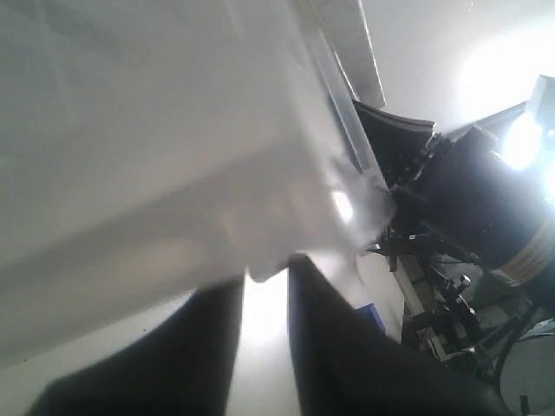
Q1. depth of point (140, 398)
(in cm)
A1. 5.1

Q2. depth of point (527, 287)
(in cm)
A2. 26.0

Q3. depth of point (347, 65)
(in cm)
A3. 25.8

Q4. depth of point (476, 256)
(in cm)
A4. 26.5

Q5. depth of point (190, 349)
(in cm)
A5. 6.8

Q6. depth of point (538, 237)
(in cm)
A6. 24.5

